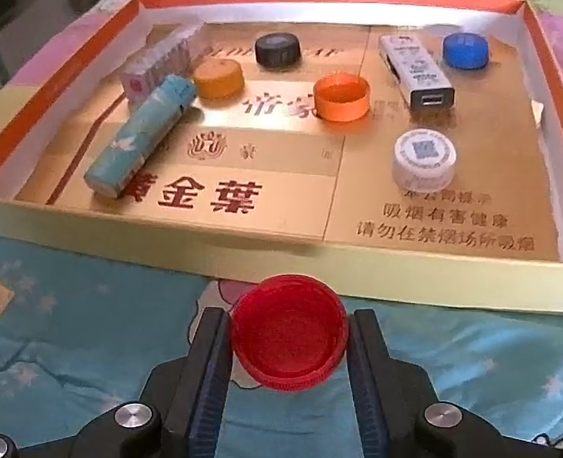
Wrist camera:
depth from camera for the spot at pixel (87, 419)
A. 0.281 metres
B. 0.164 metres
B

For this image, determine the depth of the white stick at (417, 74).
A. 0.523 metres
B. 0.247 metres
B

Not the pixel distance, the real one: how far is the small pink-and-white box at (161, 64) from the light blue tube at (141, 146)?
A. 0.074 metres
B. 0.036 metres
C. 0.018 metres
A

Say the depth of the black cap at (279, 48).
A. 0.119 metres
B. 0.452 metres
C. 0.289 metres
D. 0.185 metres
C

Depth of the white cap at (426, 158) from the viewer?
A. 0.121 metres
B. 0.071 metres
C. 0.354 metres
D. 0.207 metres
D

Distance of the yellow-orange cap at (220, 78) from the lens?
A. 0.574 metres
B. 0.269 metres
B

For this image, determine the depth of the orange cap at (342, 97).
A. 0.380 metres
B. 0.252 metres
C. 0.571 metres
B

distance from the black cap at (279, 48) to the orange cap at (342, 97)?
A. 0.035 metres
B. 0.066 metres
B

